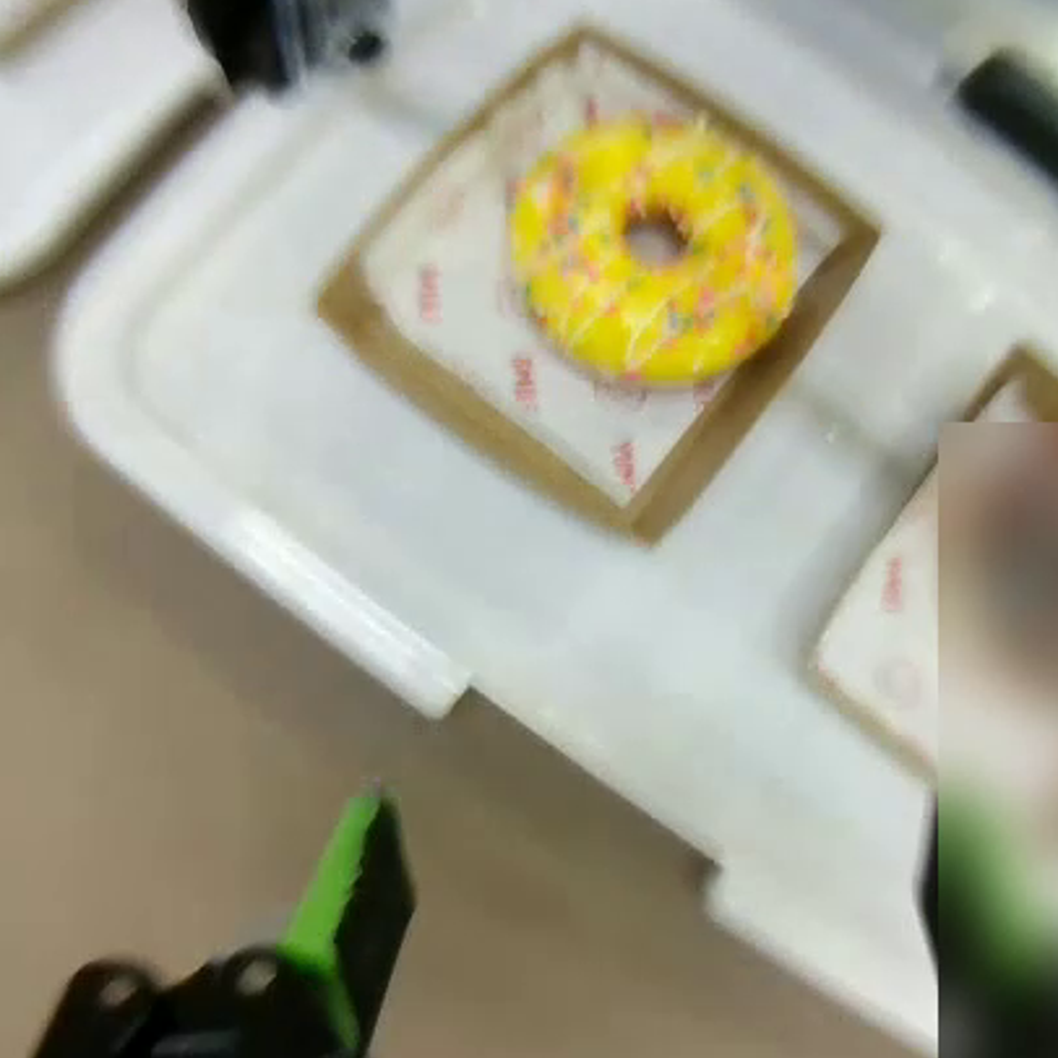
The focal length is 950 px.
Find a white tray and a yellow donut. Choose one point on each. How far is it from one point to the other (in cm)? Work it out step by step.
White tray: at (652, 663), depth ~ 30.3 cm
Yellow donut: at (681, 319), depth ~ 28.1 cm
Difference in the image plane ~ 10.7 cm
Depth difference = 30.3 - 28.1 = 2.2 cm
Distance = sqrt(difference in the image plane**2 + depth difference**2) = sqrt(10.7**2 + 2.2**2) = 10.9 cm
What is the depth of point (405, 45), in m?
0.307
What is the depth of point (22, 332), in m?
0.286
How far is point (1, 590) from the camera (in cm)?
27.7
